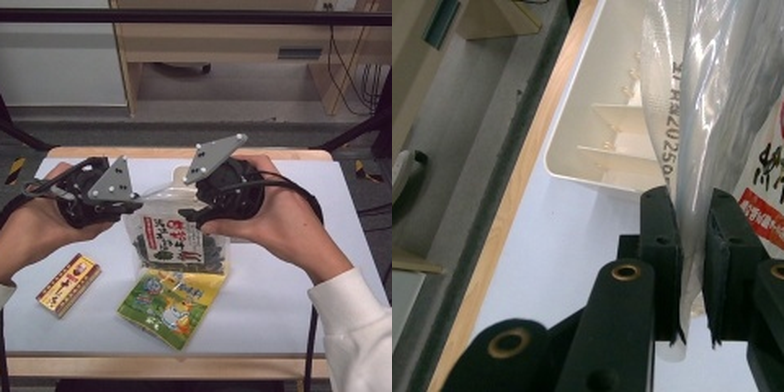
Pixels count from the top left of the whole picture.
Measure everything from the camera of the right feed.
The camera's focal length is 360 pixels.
If I drew a straight line from the point at <768, 80> to the white compartment tray seen at <603, 139>, how long would it be? In centimeters, please. -> 32
Not the pixel distance, the real one: how far is the point at <464, 309> from the point at <454, 130>? In centimeters, please. -> 145
Can you tell how far the point at <396, 216> is from the camera? In centimeters, please. -> 185
Find the depth of the white compartment tray seen at <603, 139>. In centimeters, please. -> 42
